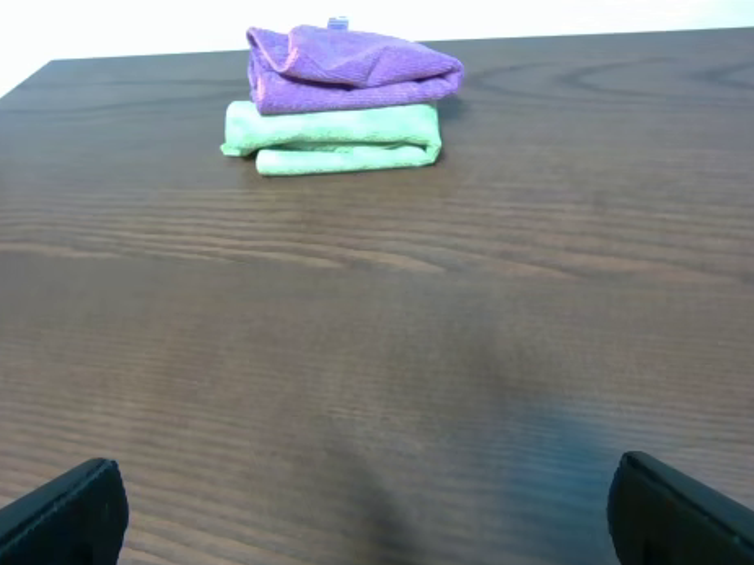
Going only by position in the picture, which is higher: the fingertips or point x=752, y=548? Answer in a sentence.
The fingertips are higher in the picture.

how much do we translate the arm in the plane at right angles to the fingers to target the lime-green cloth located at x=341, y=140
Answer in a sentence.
The offset is 12 mm to the left and 3 mm up.

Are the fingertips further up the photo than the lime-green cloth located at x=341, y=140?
No.

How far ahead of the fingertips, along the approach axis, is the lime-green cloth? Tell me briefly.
That'd be 327 mm.

